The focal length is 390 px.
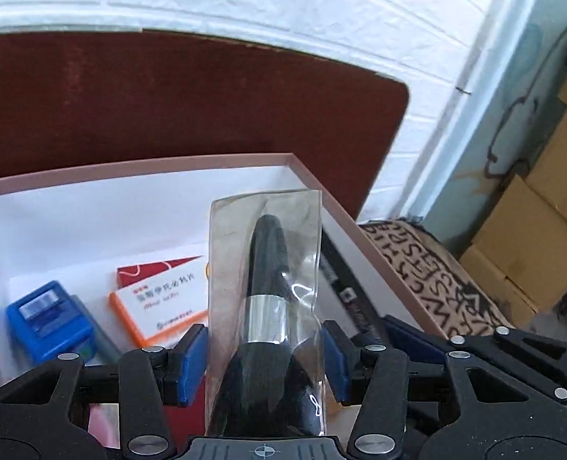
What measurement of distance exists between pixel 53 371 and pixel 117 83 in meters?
0.25

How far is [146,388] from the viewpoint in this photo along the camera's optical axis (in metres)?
0.08

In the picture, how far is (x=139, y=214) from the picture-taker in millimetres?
351

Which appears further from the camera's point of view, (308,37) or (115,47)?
(308,37)

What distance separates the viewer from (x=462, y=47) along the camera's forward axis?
1.861 ft

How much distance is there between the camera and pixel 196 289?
338mm

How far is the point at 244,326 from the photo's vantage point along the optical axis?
0.14 metres

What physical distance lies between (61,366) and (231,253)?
0.295ft

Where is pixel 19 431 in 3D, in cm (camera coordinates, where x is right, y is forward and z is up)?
(-4.9, 5.2, -3.8)

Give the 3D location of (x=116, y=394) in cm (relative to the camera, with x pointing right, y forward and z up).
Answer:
(-4.4, 8.9, -4.4)

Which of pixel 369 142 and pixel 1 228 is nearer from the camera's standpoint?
pixel 1 228

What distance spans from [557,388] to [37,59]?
14.56 inches

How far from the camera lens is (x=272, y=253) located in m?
0.16

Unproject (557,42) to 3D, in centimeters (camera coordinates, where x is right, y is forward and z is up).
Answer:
(73.9, 74.4, 50.3)

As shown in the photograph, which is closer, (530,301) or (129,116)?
(129,116)

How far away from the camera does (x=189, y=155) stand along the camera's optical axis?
1.166 ft

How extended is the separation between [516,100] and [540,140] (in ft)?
1.62

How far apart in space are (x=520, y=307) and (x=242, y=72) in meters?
1.18

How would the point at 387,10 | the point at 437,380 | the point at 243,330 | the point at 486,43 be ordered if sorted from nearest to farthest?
the point at 437,380
the point at 243,330
the point at 387,10
the point at 486,43

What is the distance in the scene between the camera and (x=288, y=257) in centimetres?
16.0

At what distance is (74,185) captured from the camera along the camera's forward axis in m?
0.29

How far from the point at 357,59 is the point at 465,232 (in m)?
0.92

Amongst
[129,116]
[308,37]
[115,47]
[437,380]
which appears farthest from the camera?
[308,37]
